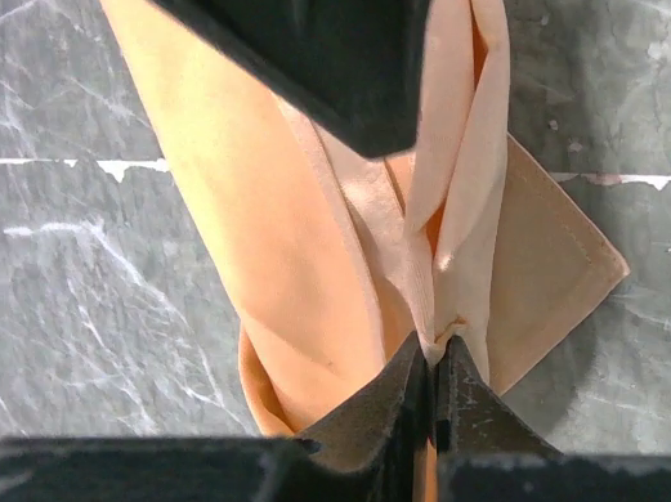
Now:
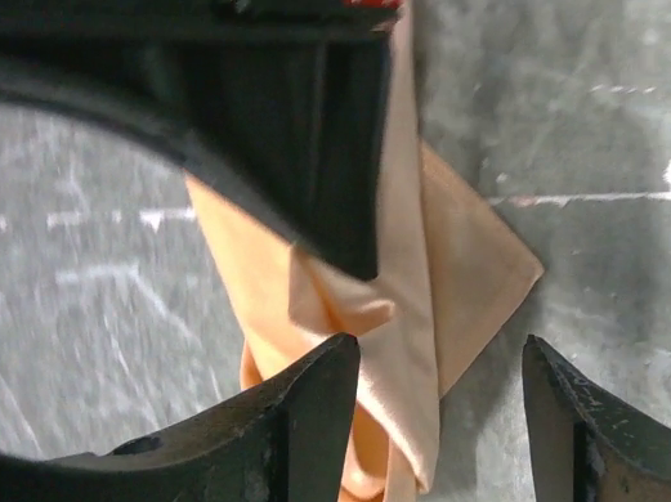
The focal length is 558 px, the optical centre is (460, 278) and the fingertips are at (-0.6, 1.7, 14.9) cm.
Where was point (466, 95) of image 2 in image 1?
[530, 31]
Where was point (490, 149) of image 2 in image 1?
[560, 107]
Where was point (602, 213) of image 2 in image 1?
out of view
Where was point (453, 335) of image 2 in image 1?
[510, 335]
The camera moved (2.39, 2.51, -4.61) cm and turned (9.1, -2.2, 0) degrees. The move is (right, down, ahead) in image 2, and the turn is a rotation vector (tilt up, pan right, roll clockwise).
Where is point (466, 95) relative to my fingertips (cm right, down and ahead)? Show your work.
In image 1: (530, 31)
Lens distortion: small
Without the rotation = (530, 31) rotated by (-9.1, 2.2, 0) degrees = (547, 130)
Disparity in x = 547 - 466 = 81 px
Pixels from centre = 547 - 460 = 87 px
Depth = (focal length * move right - pixels from centre * move ahead) / disparity = (558 * 2.39 - 87 * (-4.61)) / 81 = (1333.62 - (-401.07)) / 81 = 1734.69 / 81 = 21.4 cm
Right of the camera = (x - centre x) * depth / focal length = (466 - 460) * 21.4 / 558 = 0.2 cm
Down from the camera = (y - centre y) * depth / focal length = (95 - 278) * 21.4 / 558 = -7.0 cm
From the fingertips = (right, down, depth) - fingertips = (0.2, -7.0, 21.4) - (-0.6, 1.7, 14.9) = (0.8, -8.7, 6.5) cm
Between the fingers? no
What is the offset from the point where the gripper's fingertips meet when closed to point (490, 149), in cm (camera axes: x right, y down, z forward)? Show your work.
In image 1: (560, 107)
Lens distortion: small
Without the rotation = (560, 107) rotated by (-9.1, 2.2, 0) degrees = (578, 199)
Disparity in x = 578 - 490 = 88 px
Pixels from centre = 578 - 460 = 118 px
Depth = (focal length * move right - pixels from centre * move ahead) / disparity = (558 * 2.39 - 118 * (-4.61)) / 88 = (1333.62 - (-543.98)) / 88 = 1877.6 / 88 = 21.3 cm
Right of the camera = (x - centre x) * depth / focal length = (490 - 460) * 21.3 / 558 = 1.1 cm
Down from the camera = (y - centre y) * depth / focal length = (149 - 278) * 21.3 / 558 = -4.9 cm
From the fingertips = (right, down, depth) - fingertips = (1.1, -4.9, 21.3) - (-0.6, 1.7, 14.9) = (1.7, -6.6, 6.4) cm
Between the fingers? no
